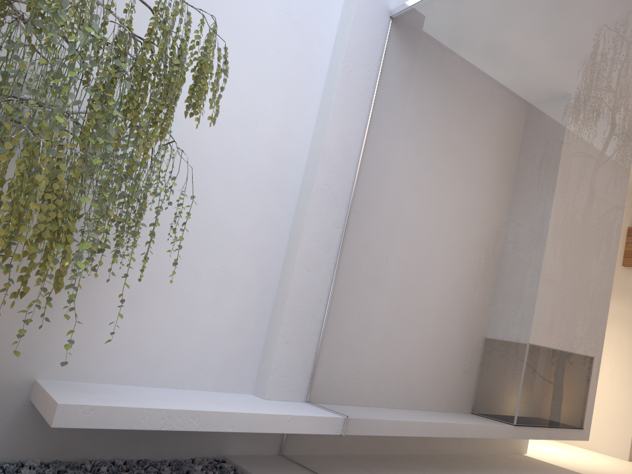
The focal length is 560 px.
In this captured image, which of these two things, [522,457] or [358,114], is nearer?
[522,457]

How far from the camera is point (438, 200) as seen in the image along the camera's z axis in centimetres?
319

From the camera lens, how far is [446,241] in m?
3.03

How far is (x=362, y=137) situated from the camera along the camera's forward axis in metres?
4.10

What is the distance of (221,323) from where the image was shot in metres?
3.78

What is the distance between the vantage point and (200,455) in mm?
3691

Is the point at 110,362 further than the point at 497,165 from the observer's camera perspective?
Yes

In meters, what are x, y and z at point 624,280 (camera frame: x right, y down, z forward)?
(1.20, 0.16, 2.02)

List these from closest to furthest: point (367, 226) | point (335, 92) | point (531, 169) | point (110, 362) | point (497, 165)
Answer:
point (531, 169) < point (497, 165) < point (110, 362) < point (367, 226) < point (335, 92)

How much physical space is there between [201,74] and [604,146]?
68.3 inches

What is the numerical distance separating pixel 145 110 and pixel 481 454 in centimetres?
203

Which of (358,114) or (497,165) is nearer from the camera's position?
(497,165)

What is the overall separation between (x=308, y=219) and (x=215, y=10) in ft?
4.51

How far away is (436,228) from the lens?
3135 millimetres

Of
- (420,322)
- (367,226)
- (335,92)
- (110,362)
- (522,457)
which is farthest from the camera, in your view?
(335,92)

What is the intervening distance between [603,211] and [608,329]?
51 cm

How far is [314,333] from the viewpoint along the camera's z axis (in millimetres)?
3875

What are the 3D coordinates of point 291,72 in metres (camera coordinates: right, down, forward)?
(-0.16, -1.10, 4.07)

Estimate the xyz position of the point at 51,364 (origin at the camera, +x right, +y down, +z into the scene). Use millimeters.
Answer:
(-1319, 677, 3364)

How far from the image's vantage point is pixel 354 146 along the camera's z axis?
13.3 ft

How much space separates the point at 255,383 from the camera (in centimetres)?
386

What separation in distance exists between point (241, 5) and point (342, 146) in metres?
1.05

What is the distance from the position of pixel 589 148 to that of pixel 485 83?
0.93m
